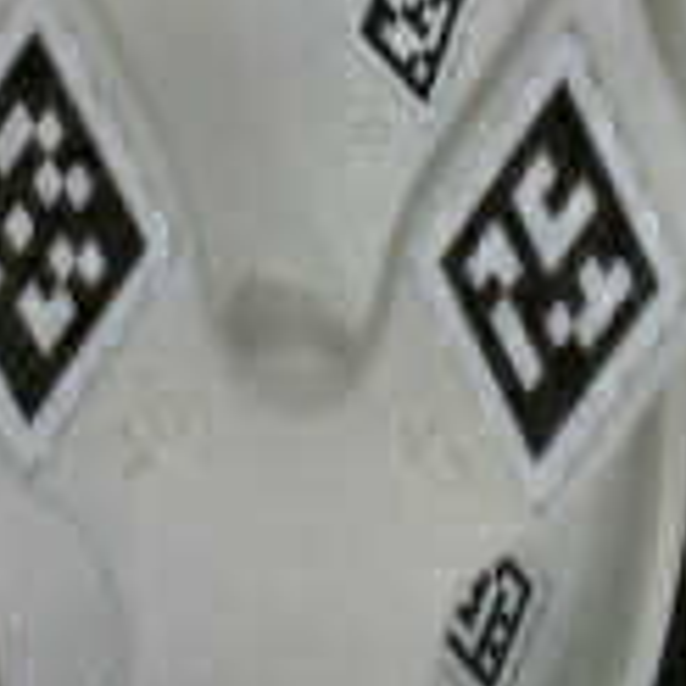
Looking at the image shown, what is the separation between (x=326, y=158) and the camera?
22.2 cm

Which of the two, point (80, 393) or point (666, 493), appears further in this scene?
point (666, 493)

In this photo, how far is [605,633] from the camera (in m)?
0.235

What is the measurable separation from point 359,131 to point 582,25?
4.64 inches

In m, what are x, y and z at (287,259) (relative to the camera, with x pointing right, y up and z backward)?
(-0.014, 0.012, -0.224)

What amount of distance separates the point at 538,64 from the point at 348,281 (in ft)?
0.395

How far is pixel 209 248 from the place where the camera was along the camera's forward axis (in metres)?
0.222

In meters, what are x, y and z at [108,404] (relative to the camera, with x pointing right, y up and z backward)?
(-0.029, -0.004, -0.110)

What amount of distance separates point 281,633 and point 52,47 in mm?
51

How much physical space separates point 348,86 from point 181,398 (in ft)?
0.393

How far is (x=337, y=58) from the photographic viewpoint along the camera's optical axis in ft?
0.723

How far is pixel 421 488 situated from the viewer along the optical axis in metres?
0.114

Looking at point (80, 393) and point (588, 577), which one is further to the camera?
point (588, 577)

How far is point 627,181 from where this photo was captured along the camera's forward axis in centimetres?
11.0

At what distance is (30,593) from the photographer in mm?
225

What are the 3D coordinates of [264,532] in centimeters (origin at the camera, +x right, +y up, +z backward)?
(-1.0, -1.4, -11.6)

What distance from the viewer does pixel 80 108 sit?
105 millimetres

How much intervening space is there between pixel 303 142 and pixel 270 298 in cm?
2.4

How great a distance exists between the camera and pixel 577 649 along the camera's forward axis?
0.237 meters

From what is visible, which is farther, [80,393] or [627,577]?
[627,577]
